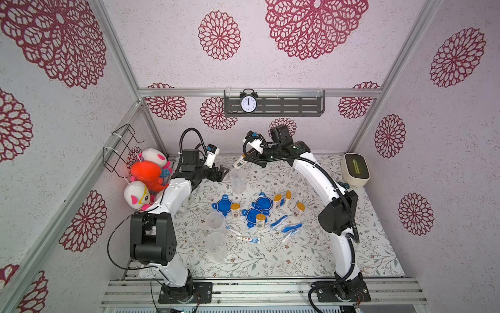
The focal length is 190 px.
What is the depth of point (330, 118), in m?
1.090
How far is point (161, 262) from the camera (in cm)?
48.7
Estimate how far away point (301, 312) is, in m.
0.722
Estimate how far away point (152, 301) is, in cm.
73.2
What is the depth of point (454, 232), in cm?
64.6
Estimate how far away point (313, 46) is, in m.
0.815
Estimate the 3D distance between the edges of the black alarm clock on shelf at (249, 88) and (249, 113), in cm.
12.5
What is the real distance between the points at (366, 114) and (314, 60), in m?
0.445
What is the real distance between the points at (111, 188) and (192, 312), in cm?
58.4
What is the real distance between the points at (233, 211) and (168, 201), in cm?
40.1
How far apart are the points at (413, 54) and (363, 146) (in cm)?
48.3
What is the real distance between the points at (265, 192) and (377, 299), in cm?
63.7
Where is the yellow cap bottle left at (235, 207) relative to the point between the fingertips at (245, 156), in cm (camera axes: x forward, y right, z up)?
2.2, -4.4, -22.4
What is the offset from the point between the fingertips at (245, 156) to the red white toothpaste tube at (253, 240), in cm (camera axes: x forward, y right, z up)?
2.9, 3.6, -37.6
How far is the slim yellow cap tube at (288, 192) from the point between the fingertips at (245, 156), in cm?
27.1
